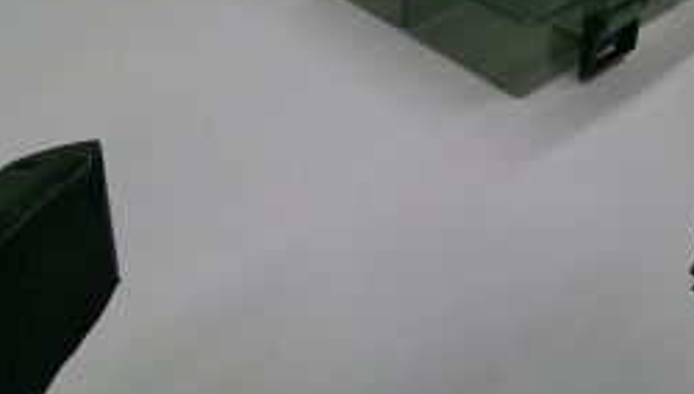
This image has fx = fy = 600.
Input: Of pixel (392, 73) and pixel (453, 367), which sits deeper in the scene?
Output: Pixel (392, 73)
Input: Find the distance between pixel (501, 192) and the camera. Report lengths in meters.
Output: 0.183 m
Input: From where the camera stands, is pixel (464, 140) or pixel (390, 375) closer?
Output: Pixel (390, 375)
